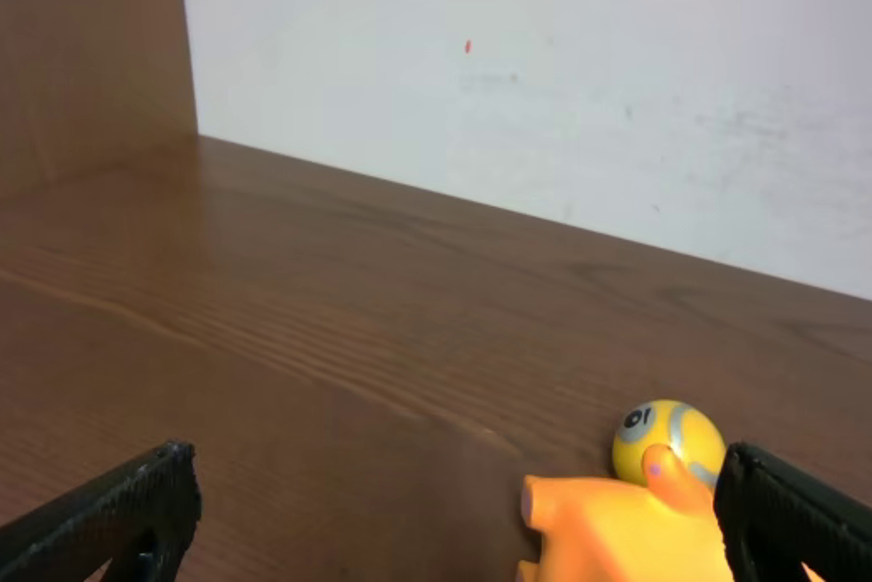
Operator: Is less or more of the orange toy at 631,532 found on the photo's left half than on its right half?
Robot: less
Operator: Pulling the orange toy at 631,532 toward the side edge of the photo it's closest to: right or left?
Robot: right
